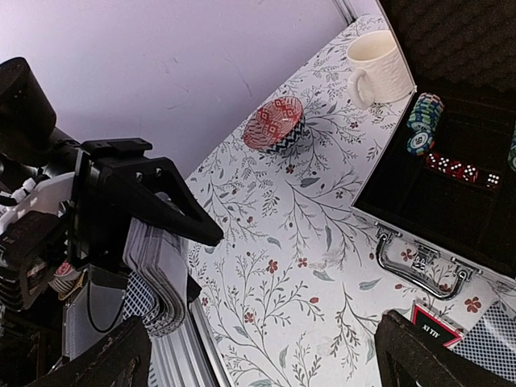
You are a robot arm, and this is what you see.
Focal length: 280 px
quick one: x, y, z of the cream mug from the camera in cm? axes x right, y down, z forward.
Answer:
(17.7, -16.5, 35.7)
